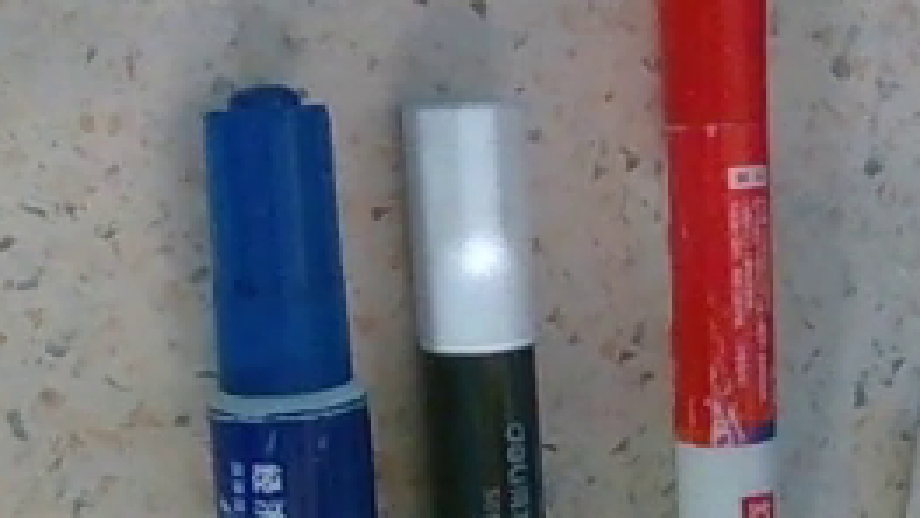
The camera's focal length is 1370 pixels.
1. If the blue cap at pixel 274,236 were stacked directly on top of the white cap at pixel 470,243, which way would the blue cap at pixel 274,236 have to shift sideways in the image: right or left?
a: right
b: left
a: right
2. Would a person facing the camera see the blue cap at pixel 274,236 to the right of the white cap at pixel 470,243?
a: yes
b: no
a: yes
